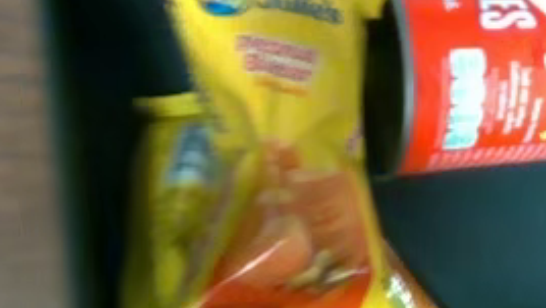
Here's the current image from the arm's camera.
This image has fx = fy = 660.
Need to know the nearer one: the spot at 176,245 or the spot at 19,103.
spot at 176,245
Okay, how far behind the spot at 255,241 does the spot at 15,255 sit? [inches] Roughly is fine. Number only.
2
What's the camera-distance offset of the spot at 161,35 beyond the spot at 296,182? [inches] Roughly is fine. Number only.
3
